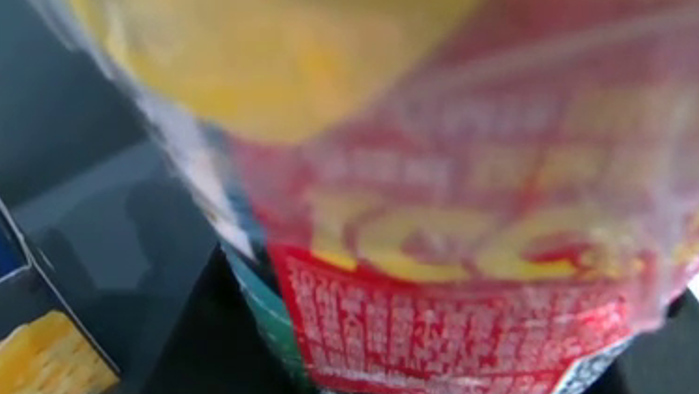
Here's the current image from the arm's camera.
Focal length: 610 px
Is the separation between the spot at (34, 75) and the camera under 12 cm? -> no
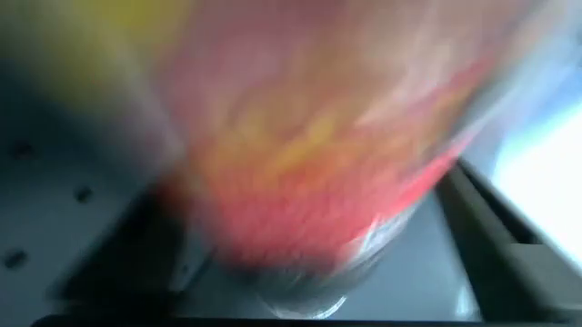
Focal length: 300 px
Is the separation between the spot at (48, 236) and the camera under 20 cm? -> yes
